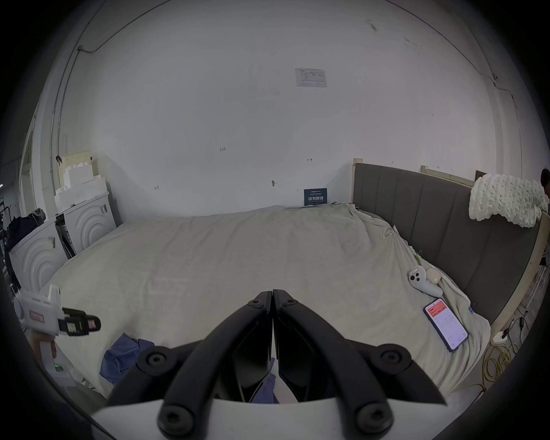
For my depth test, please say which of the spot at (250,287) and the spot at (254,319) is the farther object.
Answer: spot at (250,287)
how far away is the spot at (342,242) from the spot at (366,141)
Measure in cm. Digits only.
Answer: 92.9
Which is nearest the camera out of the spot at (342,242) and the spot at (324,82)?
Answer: spot at (342,242)
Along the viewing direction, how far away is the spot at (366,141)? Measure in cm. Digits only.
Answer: 106.4
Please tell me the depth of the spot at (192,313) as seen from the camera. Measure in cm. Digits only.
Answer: 37.2
